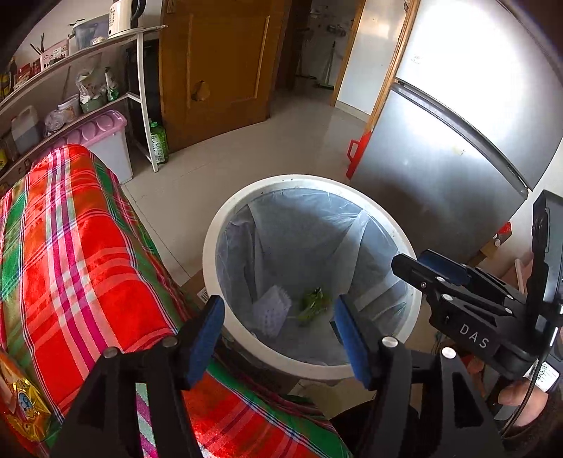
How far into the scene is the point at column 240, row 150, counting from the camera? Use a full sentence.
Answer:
In this image, the depth of the point at column 240, row 150 is roughly 1.145 m.
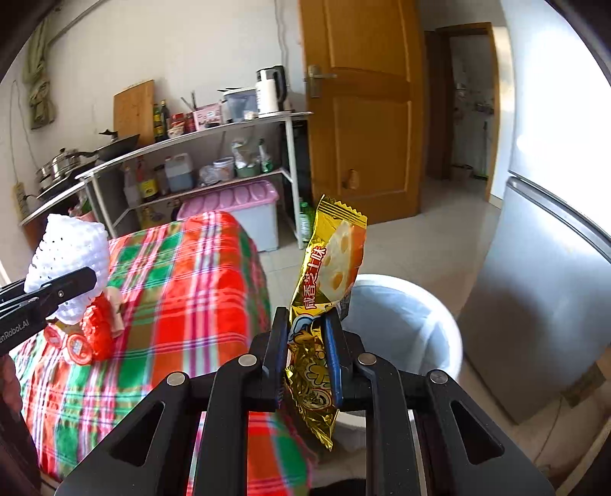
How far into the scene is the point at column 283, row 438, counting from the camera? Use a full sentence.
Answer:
In this image, the depth of the point at column 283, row 438 is roughly 0.176 m.
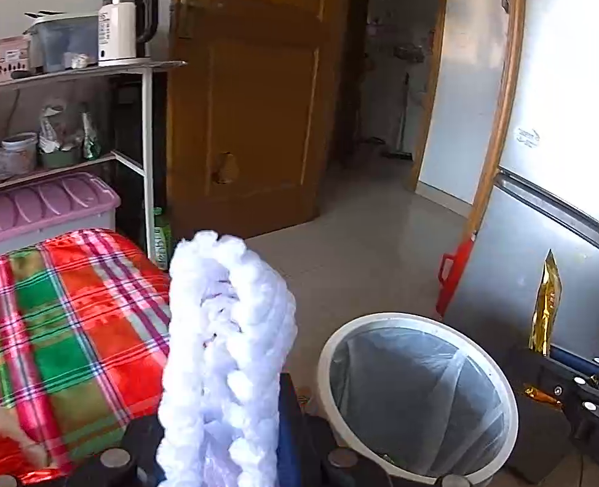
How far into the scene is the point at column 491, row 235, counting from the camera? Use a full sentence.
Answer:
In this image, the depth of the point at column 491, row 235 is roughly 0.739 m.
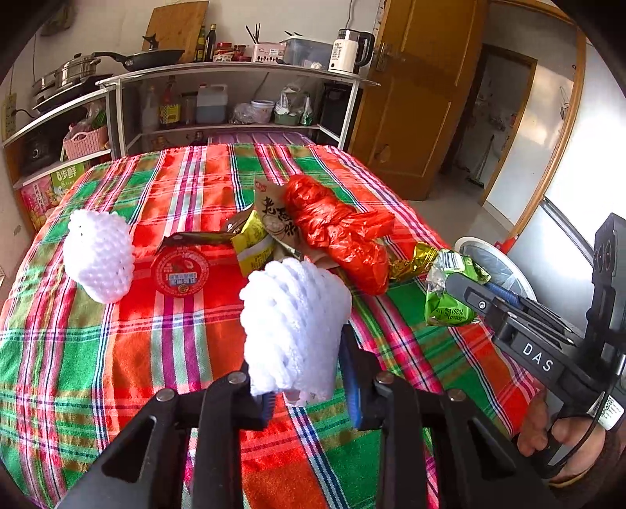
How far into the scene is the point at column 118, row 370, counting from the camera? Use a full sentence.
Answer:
In this image, the depth of the point at column 118, row 370 is roughly 0.113 m.
